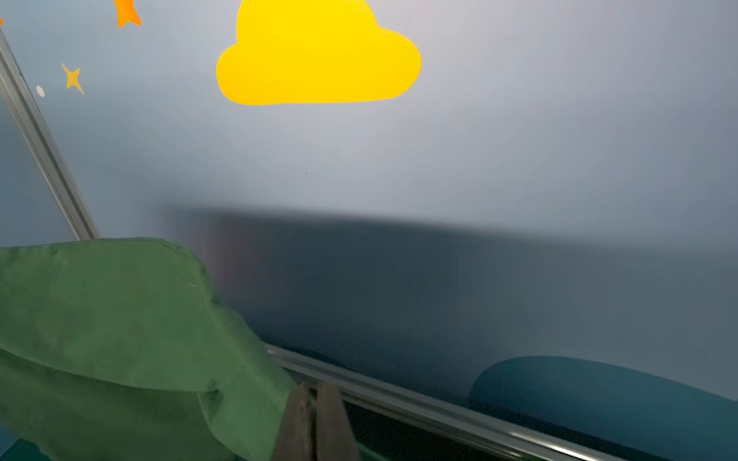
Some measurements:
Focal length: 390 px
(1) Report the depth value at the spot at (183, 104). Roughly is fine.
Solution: Depth: 0.49 m.
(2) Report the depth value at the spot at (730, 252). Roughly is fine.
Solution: Depth: 0.38 m.
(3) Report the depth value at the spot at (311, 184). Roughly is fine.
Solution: Depth: 0.49 m.
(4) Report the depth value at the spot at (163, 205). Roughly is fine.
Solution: Depth: 0.63 m.
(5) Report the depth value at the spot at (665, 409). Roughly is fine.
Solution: Depth: 0.49 m.
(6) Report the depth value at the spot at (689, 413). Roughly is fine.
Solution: Depth: 0.49 m.
